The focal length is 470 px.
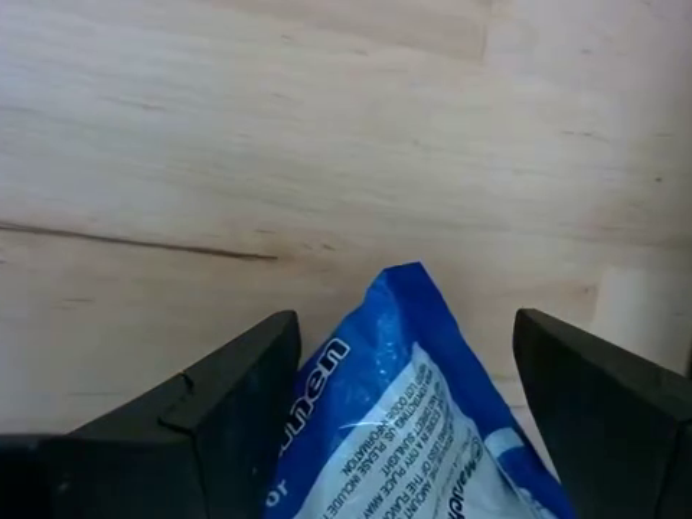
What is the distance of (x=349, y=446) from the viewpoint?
0.282ft

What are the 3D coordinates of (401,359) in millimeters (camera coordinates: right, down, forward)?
(11, 20, 91)

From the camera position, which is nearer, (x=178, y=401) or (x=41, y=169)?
(x=178, y=401)

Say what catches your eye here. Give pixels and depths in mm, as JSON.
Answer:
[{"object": "blue packet", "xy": [415, 418], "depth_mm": 89}]

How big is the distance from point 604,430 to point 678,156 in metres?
0.09

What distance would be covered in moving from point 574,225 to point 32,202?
0.12 meters

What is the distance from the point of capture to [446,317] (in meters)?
0.10

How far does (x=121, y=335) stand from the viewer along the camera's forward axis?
0.331ft

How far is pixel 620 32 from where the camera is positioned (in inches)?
4.35

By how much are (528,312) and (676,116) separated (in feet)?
0.23

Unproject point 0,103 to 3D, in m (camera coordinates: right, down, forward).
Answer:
(-0.064, -0.029, 0.089)

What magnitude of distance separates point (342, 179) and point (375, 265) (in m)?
0.02

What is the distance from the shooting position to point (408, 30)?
101 millimetres

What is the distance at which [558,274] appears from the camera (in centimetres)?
11.9

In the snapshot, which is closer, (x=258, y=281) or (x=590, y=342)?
(x=590, y=342)

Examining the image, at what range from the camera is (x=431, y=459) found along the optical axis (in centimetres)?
8.8

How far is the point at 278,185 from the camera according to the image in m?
0.10

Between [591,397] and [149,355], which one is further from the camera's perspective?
[149,355]
